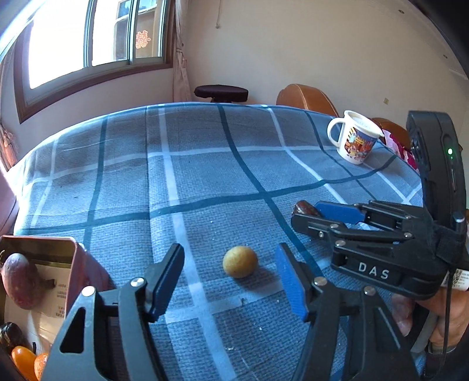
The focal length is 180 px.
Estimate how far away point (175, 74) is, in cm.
172.9
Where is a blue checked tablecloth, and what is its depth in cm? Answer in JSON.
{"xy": [205, 175], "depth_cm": 22.1}
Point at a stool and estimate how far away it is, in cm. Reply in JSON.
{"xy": [221, 92], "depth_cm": 163.5}
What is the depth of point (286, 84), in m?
1.855
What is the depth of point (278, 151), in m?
0.301
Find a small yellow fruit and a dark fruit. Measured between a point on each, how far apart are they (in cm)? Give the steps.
Small yellow fruit: pixel (240, 261), depth ≈ 12.7 cm
Dark fruit: pixel (303, 209), depth ≈ 16.6 cm
Gap across the image ≈ 7.5 cm
Depth gap = 16.6 - 12.7 = 3.9 cm
Straight-line distance = √(gap across the image² + depth gap²) = √(7.5² + 3.9²) = 8.5 cm
